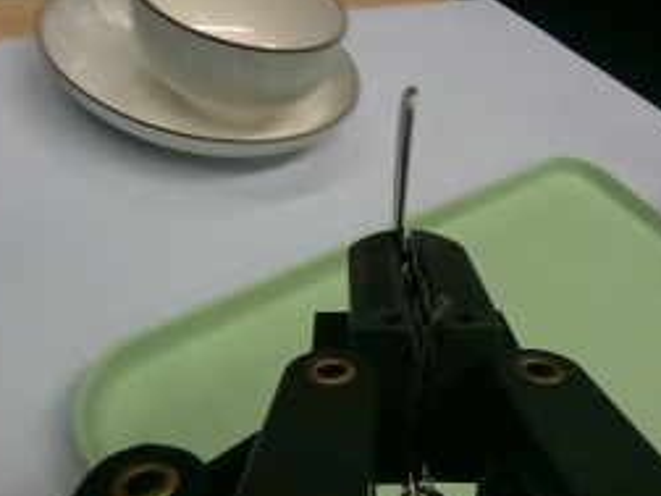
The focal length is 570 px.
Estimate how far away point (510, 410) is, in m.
0.069
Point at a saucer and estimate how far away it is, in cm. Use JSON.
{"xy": [85, 30], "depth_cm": 33.4}
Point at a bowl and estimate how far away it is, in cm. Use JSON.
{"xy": [240, 22], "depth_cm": 34.4}
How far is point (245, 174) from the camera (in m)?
0.315
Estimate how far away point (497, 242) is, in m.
0.334
